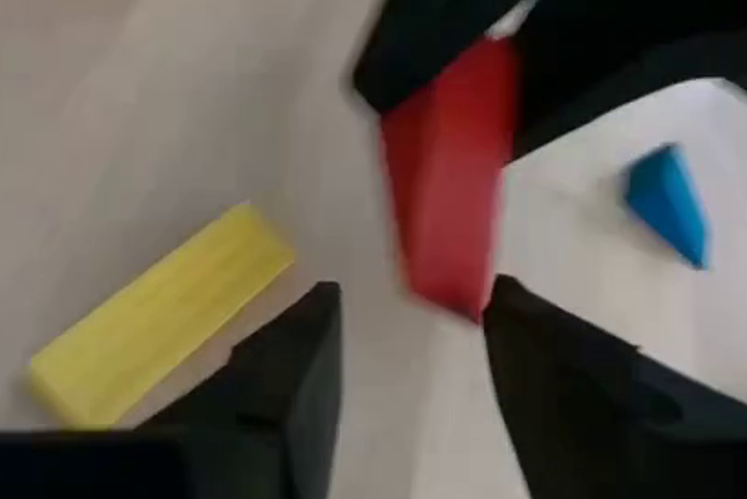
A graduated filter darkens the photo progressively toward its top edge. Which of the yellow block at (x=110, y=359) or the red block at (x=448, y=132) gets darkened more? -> the red block
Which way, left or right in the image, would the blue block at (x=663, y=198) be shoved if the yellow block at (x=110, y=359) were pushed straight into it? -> right
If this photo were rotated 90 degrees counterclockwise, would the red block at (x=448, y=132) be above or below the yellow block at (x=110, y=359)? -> above
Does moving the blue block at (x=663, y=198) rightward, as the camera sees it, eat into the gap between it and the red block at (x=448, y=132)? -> no
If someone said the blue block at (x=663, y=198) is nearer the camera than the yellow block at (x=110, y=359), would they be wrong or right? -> wrong
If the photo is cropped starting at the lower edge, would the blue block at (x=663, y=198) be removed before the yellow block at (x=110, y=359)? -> no
